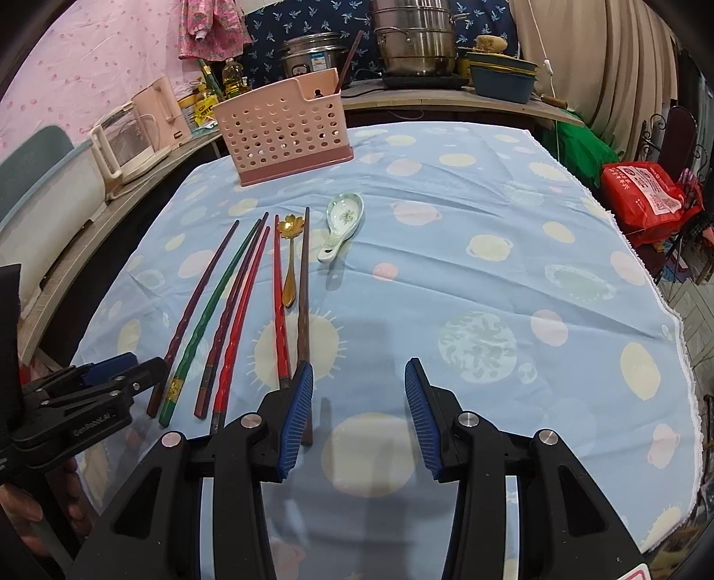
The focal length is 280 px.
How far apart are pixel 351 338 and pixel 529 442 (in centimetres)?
12.7

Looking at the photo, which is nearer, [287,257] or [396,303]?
[396,303]

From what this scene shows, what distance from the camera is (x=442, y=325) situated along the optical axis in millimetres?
173

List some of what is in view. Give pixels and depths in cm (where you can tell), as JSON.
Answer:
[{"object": "red bag", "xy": [643, 196]}, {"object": "ceramic spoon", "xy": [341, 222], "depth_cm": 25.9}, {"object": "blue basin", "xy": [504, 80]}, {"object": "kettle", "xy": [130, 138]}]

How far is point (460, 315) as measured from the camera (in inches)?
6.91

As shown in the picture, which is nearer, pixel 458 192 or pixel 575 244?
pixel 575 244

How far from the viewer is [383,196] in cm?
28.4

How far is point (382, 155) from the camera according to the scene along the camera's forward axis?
1.190 feet

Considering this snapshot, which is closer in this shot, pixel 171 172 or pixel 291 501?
pixel 291 501

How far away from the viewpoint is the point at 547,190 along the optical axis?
0.259 m

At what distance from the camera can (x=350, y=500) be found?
114 mm

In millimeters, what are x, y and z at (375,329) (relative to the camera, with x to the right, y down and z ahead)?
(11, 19, 180)

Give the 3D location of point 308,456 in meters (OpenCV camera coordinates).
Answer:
(-0.028, 0.086, 0.133)

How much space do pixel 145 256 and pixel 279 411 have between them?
0.380 m

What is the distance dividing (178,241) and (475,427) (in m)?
0.391

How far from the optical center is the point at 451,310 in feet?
0.587

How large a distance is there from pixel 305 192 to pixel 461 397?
0.289 meters

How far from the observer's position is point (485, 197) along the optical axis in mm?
258
